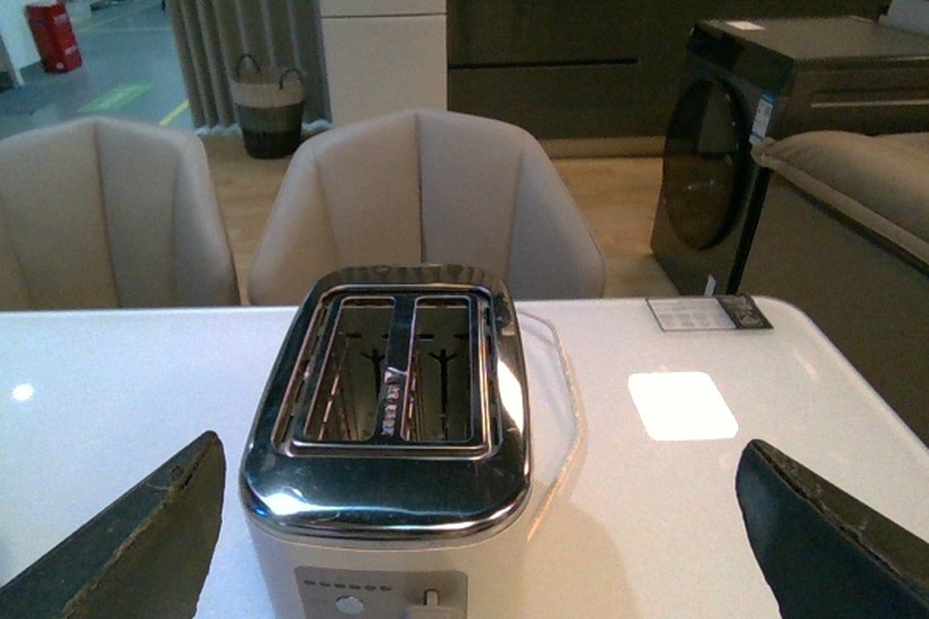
Ignoring sideways offset, the toaster at (x=390, y=485) is ahead of the fingertips along the approach axis by 14.0 centimetres.
The lateral shift required before the jaws line up with the toaster at (x=390, y=485) is 2.7 centimetres left.
Measured in the wrist cam image, the toaster at (x=390, y=485)'s vertical distance from the end effector's aim line is 14.7 centimetres down.
